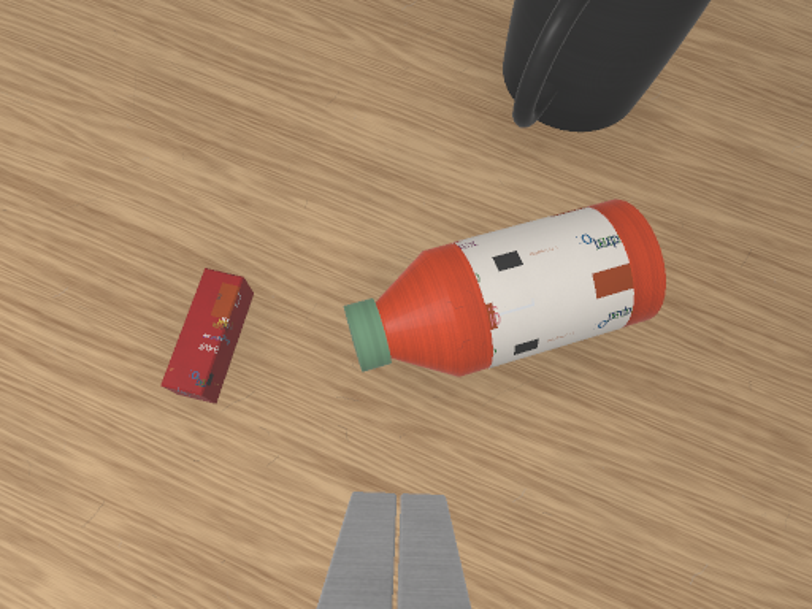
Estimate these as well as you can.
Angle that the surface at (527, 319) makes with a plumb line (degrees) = 50
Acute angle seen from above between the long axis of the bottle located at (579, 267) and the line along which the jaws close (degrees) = 19
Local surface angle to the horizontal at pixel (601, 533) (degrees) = 0
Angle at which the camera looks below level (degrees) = 71
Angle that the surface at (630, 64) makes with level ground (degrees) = 88
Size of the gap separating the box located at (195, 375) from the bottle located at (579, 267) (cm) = 5
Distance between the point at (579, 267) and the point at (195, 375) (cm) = 17
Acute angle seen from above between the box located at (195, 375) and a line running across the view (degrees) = 77
